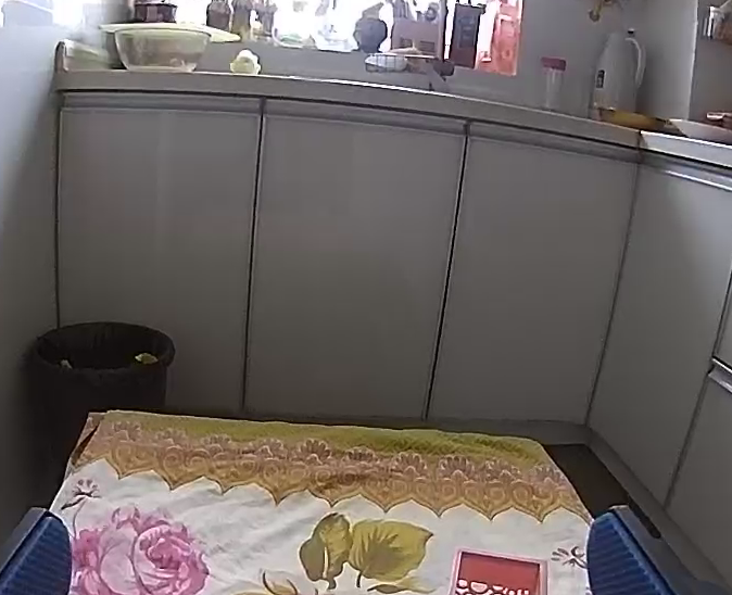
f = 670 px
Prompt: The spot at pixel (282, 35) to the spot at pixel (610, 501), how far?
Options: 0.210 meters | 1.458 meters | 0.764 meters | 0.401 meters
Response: 1.458 meters

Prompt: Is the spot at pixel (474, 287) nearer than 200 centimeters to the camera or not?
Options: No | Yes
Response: Yes

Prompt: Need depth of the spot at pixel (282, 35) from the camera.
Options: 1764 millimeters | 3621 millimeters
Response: 1764 millimeters

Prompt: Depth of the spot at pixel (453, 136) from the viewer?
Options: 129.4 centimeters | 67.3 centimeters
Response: 129.4 centimeters

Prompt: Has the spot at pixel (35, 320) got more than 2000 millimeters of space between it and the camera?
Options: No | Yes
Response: No

